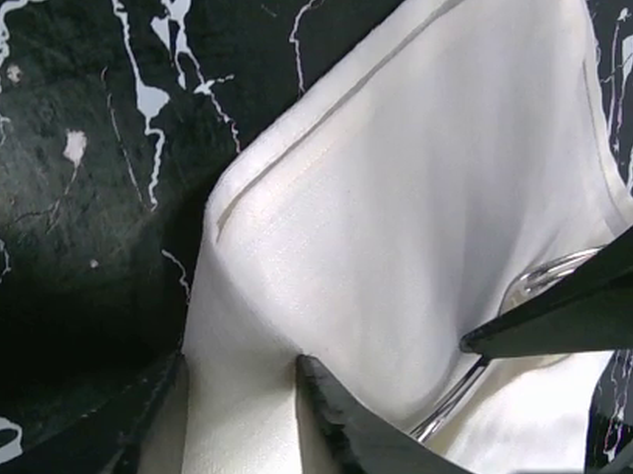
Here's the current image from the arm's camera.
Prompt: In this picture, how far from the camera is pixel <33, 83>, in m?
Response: It's about 0.118 meters away.

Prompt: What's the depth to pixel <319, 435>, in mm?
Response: 114 millimeters, roughly.

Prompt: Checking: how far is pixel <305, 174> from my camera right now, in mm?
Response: Roughly 171 millimeters from the viewpoint.

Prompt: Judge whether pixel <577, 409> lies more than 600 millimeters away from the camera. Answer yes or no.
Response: no

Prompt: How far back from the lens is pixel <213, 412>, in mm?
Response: I'd estimate 157 millimeters.

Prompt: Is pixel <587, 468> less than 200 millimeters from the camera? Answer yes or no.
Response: no

